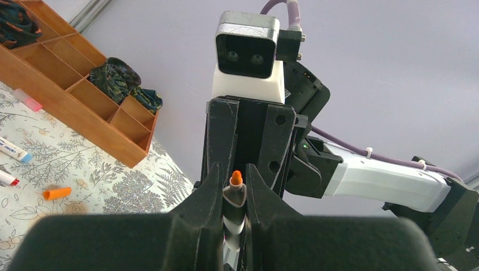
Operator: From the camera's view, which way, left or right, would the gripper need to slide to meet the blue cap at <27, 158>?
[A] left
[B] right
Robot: [A]
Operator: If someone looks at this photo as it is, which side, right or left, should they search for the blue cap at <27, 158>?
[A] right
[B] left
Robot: [B]
